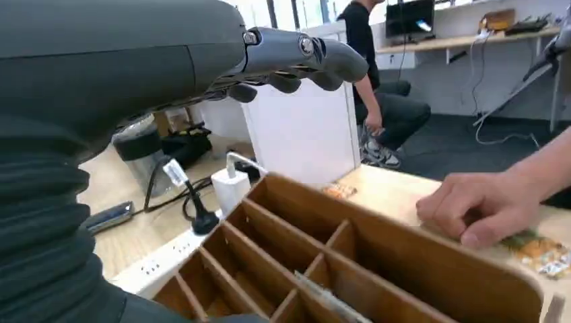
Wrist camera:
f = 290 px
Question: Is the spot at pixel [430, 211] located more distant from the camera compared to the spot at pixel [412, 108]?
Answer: no

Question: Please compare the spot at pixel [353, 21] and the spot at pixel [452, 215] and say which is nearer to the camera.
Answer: the spot at pixel [452, 215]

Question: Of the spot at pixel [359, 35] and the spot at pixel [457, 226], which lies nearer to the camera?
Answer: the spot at pixel [457, 226]

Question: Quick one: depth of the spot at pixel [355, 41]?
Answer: about 5.1 feet

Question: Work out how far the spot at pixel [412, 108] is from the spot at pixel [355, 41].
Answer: about 1.6 feet

